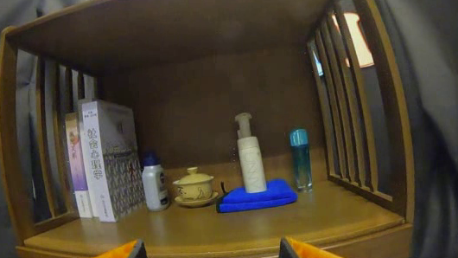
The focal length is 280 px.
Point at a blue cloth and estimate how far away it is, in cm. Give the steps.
Location: (280, 195)
Endpoints: (217, 205), (291, 189)
Span in pixels = √((291 − 217)² + (205 − 189)²) = 76 px
True span ≈ 13.3 cm
Distance from the camera = focal length × true span ÷ span in pixels = 280 × 13.3 ÷ 76 = 49.0 cm
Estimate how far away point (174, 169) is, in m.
0.659
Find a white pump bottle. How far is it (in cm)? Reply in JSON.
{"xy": [249, 143], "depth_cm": 55.7}
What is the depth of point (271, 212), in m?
0.432
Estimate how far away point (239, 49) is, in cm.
63.0
